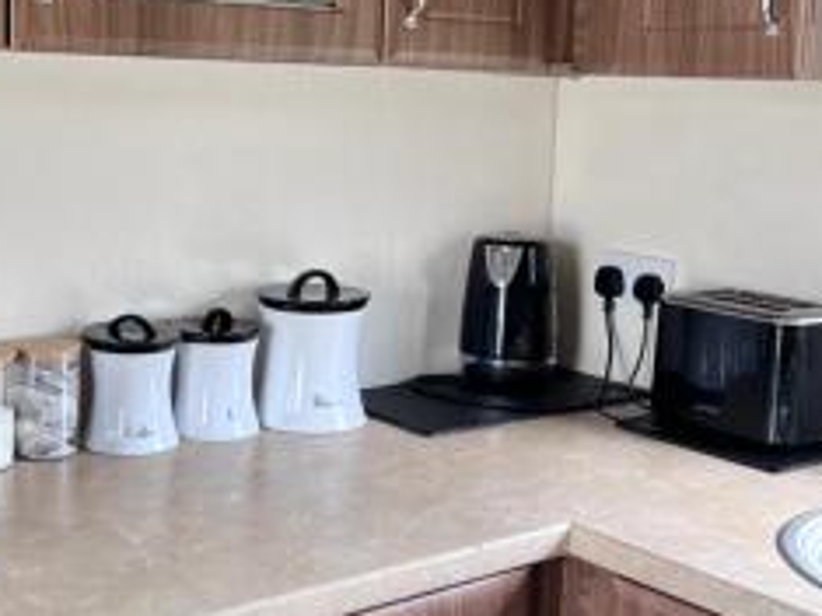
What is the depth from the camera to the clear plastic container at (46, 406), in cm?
165.0
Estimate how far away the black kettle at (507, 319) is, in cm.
203.7
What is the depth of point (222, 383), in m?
1.76
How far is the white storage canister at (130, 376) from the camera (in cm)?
168.1
